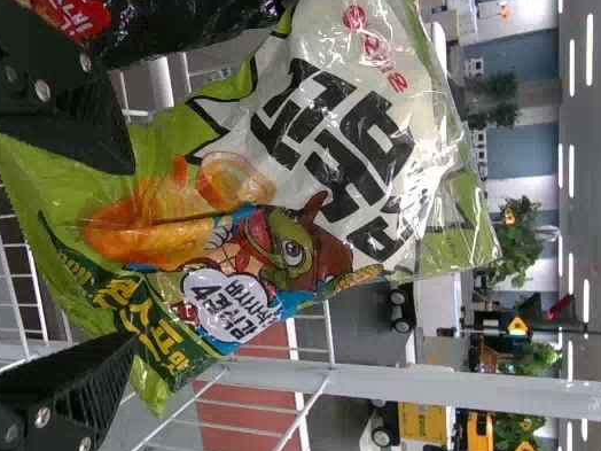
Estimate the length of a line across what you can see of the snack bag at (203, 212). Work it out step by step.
True size ≈ 20.5 cm
Opposite edges: (48, 281), (452, 102)
Apparent size = √((452 − 48)² + (281 − 102)²) = 442 px
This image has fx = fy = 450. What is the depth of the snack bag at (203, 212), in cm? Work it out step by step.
Depth = focal length × true size ÷ apparent size = 450 × 20.5 ÷ 442 = 20.9 cm
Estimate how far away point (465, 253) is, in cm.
22.4
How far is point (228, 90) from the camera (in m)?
0.21
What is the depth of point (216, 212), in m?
0.21
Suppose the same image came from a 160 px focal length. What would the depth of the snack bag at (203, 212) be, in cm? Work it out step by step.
Depth = focal length × true size ÷ apparent size = 160 × 20.5 ÷ 442 = 7.4 cm
